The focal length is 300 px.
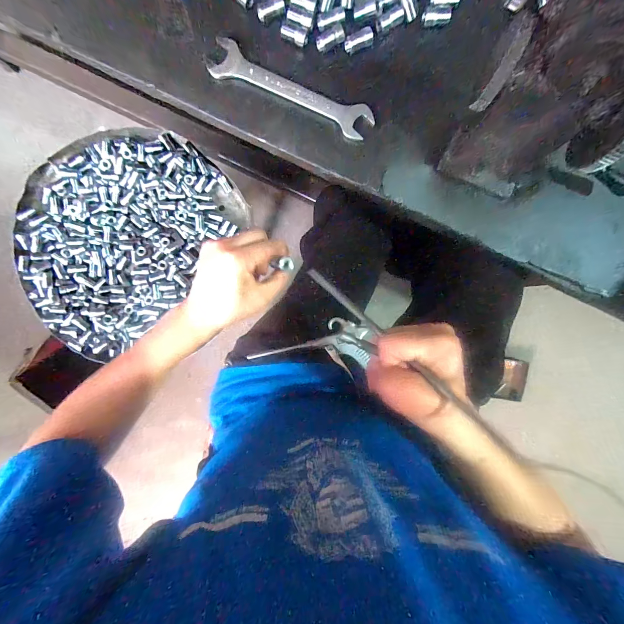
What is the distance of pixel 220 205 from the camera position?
0.523 metres

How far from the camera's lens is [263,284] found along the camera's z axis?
30.0cm

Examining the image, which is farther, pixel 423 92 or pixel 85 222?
pixel 85 222

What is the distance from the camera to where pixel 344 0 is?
298mm

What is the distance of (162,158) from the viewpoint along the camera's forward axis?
0.496 metres

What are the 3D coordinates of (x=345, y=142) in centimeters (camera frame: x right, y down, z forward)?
(3.5, -17.7, 31.7)

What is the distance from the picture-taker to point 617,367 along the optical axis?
113.0cm

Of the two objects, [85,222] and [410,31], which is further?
[85,222]

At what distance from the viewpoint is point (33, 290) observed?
50.5cm

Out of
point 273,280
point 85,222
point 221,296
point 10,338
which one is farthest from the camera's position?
point 10,338

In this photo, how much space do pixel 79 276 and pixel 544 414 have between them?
6.057 feet

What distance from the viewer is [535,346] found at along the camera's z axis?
1405 millimetres

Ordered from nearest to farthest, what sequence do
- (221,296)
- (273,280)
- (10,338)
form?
(221,296) → (273,280) → (10,338)

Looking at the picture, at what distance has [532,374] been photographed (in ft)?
4.746

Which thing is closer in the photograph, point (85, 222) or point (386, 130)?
point (386, 130)

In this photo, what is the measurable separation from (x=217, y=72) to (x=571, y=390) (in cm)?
169.2

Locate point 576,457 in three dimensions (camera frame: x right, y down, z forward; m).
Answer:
(1.200, 0.662, 1.374)

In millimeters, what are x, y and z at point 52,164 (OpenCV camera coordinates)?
(-430, -245, 501)

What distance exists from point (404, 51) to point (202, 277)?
0.307 m

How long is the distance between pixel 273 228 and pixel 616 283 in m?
0.721

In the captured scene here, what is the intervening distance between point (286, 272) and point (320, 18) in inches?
9.90

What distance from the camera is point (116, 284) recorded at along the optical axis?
522 mm

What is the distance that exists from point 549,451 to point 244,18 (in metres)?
1.937
